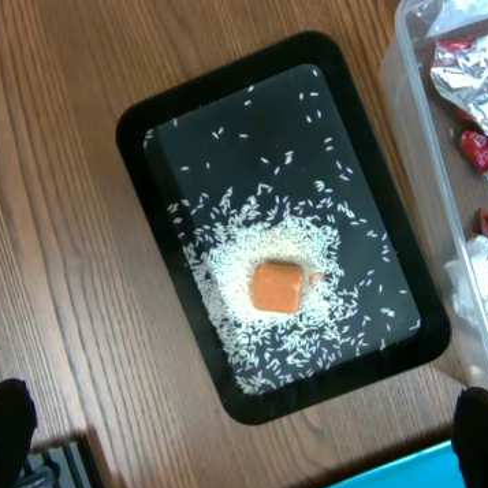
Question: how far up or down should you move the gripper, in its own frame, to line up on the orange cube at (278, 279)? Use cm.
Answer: 10.7 cm down

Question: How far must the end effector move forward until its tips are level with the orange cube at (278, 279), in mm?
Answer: about 237 mm

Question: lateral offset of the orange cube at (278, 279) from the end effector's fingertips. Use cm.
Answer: 2.7 cm right

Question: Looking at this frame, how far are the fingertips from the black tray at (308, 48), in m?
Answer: about 0.340 m

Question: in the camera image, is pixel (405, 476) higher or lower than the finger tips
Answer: lower

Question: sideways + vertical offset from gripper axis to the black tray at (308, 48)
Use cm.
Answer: 5.3 cm right, 5.9 cm up

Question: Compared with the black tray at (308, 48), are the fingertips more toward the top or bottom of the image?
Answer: bottom

